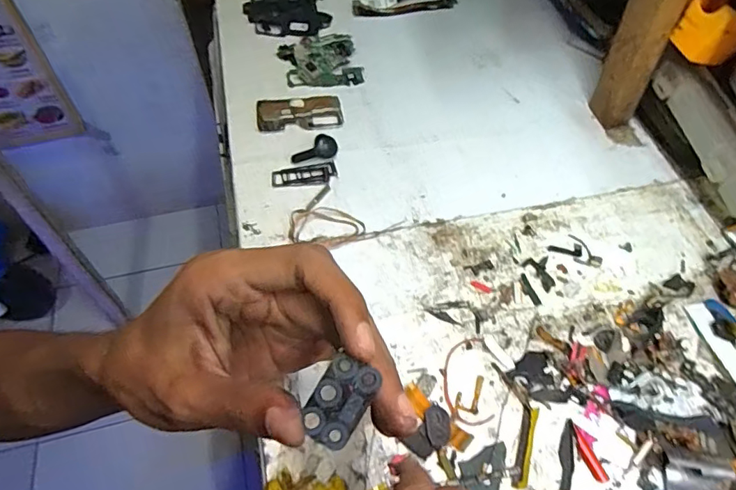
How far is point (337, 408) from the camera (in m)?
0.163
